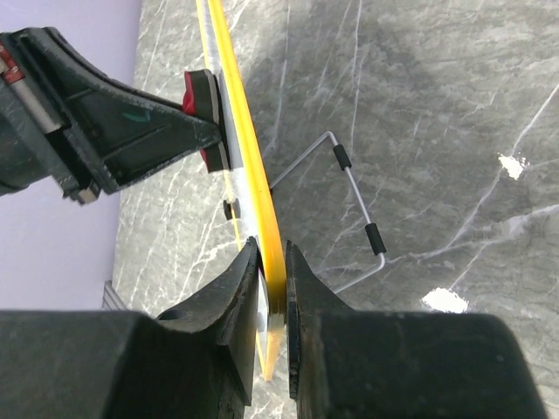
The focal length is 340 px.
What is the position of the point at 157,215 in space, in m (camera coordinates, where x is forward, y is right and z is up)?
(0.642, -0.242, -0.014)

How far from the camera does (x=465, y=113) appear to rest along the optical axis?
0.26 meters

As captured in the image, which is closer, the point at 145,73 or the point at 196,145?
the point at 196,145

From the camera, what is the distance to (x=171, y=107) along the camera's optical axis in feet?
0.78

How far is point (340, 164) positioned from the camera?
1.131 ft

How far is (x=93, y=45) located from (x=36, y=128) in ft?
2.02

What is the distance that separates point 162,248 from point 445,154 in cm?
51.2

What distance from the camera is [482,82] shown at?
0.829 ft

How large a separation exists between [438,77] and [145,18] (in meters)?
0.63

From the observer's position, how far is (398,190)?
11.85 inches

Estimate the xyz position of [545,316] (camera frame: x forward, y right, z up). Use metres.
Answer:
(0.227, 0.173, -0.073)

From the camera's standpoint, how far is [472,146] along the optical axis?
0.26 m

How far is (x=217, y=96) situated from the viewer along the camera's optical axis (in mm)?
238

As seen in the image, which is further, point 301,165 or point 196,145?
point 301,165

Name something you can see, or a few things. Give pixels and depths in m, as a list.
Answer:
- eraser (199, 96): 0.232 m

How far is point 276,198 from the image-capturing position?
0.41 metres

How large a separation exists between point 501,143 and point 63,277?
88.4cm

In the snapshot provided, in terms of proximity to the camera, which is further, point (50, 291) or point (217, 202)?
point (50, 291)
